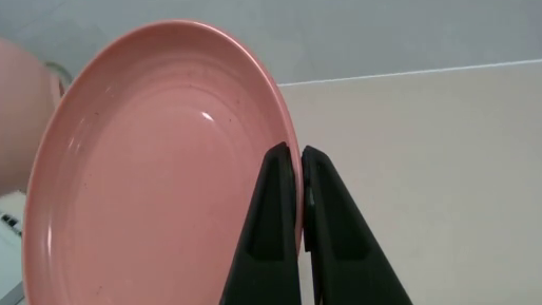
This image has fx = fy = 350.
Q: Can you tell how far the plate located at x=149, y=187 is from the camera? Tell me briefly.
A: About 16.3 cm from the camera.
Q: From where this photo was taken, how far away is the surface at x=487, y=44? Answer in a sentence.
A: That's 59.6 cm.
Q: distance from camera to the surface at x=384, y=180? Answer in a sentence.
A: That's 46.0 cm.
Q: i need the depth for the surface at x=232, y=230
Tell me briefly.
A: Close to 14.0 cm.
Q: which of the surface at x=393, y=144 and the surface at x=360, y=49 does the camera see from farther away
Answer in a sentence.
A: The surface at x=360, y=49 is more distant.
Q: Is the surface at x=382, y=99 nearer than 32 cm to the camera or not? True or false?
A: false
